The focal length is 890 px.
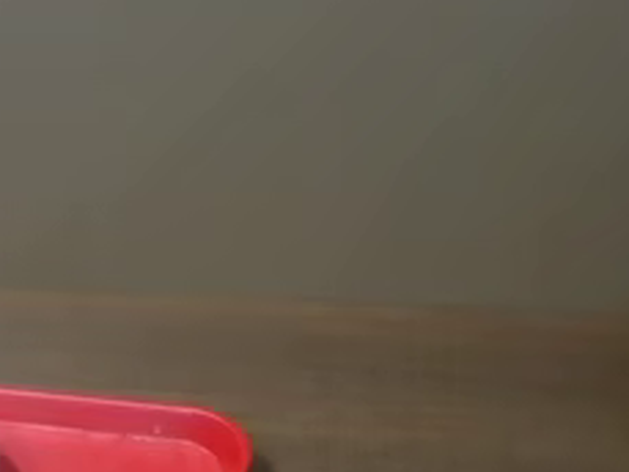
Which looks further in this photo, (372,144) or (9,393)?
(372,144)

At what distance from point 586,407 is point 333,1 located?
0.923ft

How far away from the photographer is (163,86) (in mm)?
590

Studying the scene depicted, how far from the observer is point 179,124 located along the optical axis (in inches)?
23.51

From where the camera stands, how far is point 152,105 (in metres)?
0.596

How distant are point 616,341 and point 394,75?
0.714ft

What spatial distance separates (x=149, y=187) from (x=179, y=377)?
0.495ft

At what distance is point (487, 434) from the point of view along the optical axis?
1.523 ft

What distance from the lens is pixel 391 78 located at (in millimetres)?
565

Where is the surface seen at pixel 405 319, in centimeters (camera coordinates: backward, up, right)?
(-59.9, -5.7, 6.0)

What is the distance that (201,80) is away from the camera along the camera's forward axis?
1.918ft

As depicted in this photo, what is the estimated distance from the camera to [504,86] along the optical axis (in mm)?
557

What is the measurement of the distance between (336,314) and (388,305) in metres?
0.038

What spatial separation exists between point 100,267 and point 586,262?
0.337 metres

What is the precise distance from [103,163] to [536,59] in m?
0.290

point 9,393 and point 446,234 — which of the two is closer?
point 9,393

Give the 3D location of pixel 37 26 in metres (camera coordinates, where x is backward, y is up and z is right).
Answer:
(-0.588, 0.135, -0.180)

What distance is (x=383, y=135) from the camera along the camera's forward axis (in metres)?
0.579

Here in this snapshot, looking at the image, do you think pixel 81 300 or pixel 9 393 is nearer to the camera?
pixel 9 393

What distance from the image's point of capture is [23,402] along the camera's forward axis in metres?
0.477

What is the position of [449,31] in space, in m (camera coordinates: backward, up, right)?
(-0.551, 0.121, 0.080)
